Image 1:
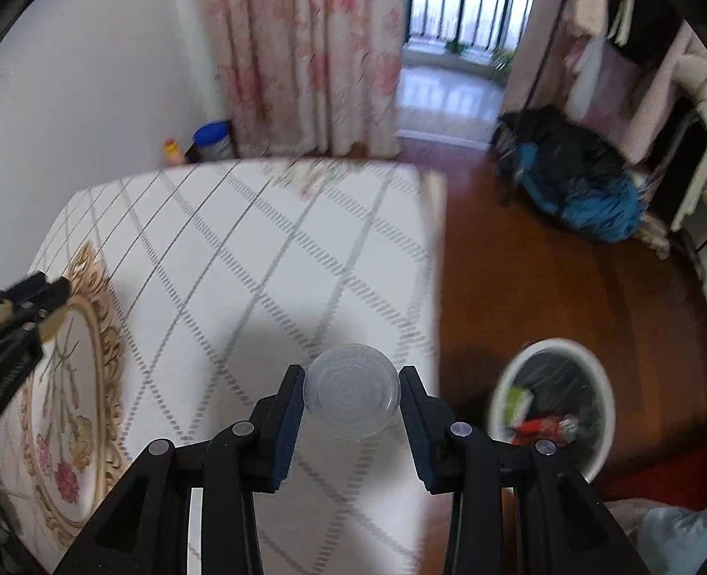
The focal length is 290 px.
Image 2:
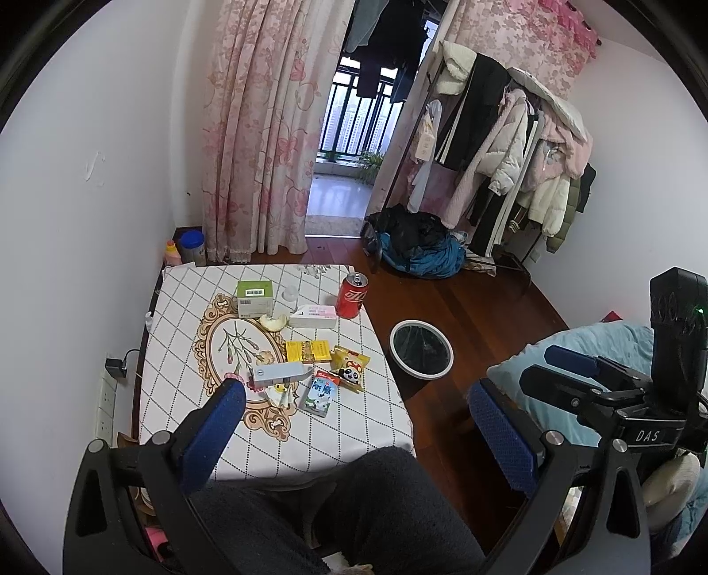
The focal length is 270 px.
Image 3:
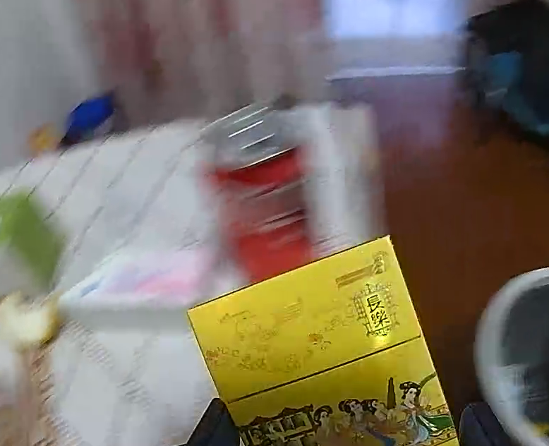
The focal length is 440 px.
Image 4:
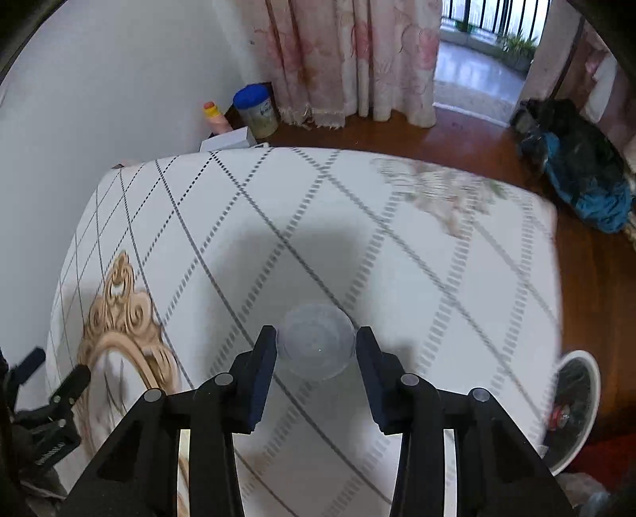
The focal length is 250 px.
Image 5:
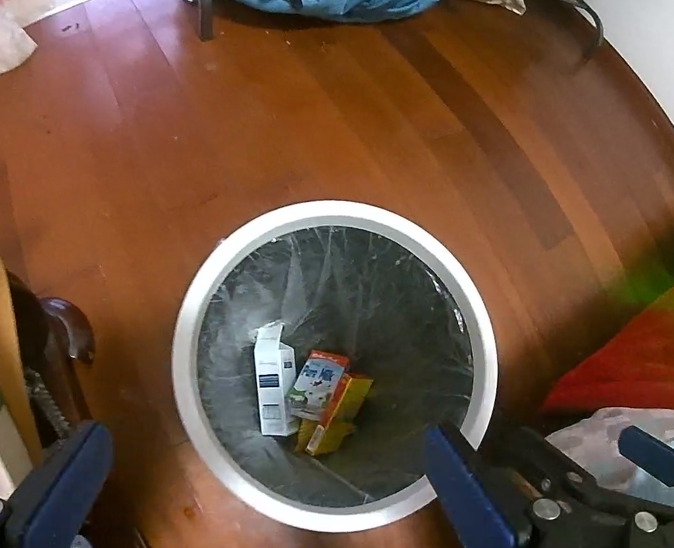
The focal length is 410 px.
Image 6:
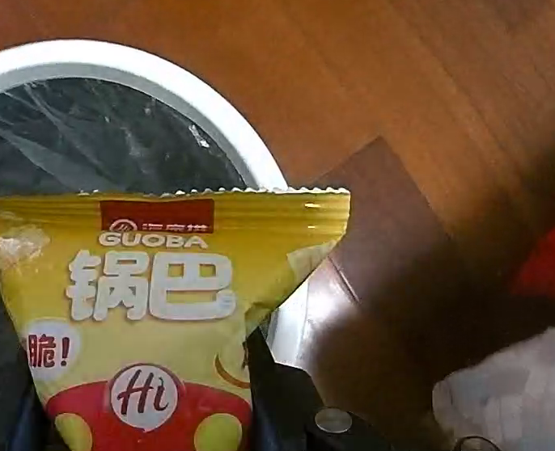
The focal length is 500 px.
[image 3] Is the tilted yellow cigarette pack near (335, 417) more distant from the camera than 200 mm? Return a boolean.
false
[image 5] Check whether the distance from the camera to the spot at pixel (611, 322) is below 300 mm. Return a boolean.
false
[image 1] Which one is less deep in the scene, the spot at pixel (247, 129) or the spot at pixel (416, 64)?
The spot at pixel (247, 129) is the nearer one.
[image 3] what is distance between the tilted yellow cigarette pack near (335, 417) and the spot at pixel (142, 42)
Somewhere around 1083 mm.
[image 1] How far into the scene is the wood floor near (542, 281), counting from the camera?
It's about 733 mm away.
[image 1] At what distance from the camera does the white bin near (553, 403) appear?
Estimated at 411 mm.
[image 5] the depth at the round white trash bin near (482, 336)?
It's 312 mm away.
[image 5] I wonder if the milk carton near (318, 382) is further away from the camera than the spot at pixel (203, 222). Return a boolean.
false
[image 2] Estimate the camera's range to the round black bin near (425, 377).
About 843 mm.
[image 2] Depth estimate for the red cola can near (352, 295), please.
Roughly 656 mm from the viewpoint.
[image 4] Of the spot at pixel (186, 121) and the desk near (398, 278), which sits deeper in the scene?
The spot at pixel (186, 121) is deeper.
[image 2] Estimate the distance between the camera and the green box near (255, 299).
Somewhere near 591 mm.
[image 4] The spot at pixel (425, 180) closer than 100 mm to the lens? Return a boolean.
false
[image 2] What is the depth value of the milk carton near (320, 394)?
Around 506 mm.
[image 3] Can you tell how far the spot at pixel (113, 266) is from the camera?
I'd say 310 mm.
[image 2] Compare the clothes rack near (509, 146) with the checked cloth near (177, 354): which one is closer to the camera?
the checked cloth
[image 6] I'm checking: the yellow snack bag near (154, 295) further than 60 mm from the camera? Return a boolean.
true
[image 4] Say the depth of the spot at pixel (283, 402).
The spot at pixel (283, 402) sits about 133 mm away.
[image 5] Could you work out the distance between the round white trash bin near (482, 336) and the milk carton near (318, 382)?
That's roughly 215 mm.
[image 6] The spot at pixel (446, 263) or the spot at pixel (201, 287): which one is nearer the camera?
The spot at pixel (201, 287) is closer to the camera.
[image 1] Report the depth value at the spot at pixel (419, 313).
That's 211 mm.
